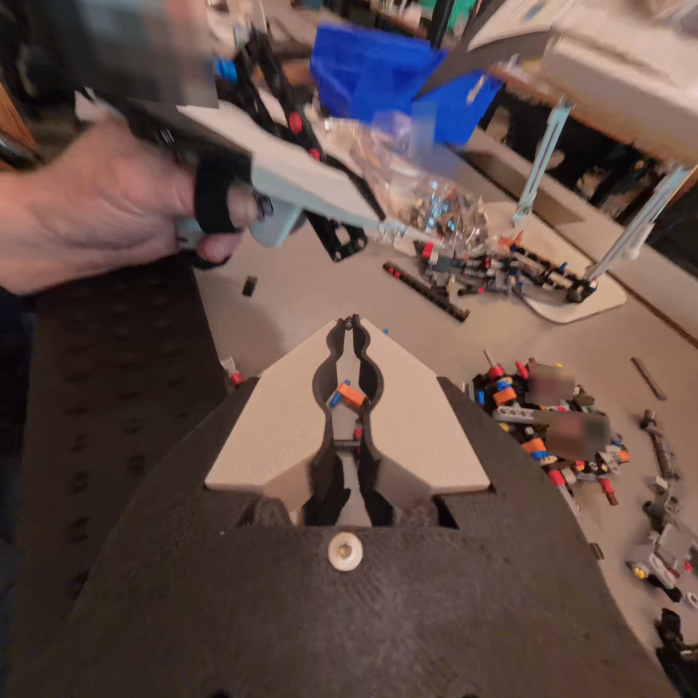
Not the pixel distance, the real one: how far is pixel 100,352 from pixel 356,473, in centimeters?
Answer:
It's about 17.7 centimeters.
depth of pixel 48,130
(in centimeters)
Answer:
148.4 centimeters, roughly.
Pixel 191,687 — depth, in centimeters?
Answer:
Close to 3.7 centimeters.
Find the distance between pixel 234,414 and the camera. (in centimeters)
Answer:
Estimated at 8.0 centimeters.
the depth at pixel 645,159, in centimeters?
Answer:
Around 141.0 centimeters.
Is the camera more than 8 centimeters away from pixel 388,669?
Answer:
No.
